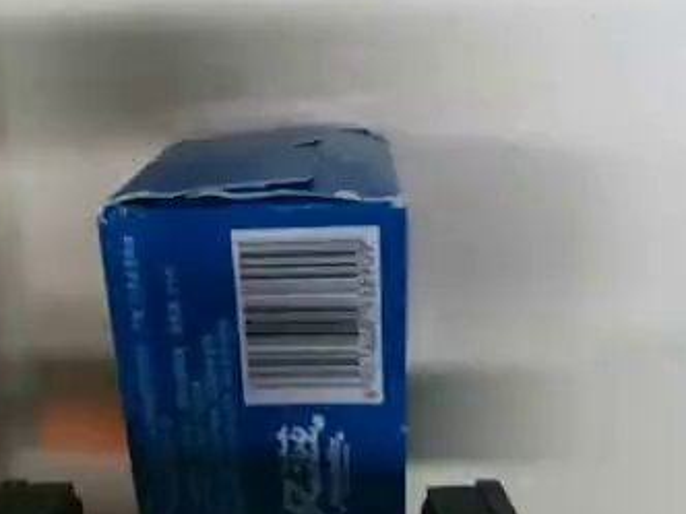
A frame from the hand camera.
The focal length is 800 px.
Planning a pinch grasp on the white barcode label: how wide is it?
~0.025 m
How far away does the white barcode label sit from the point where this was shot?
~0.141 m
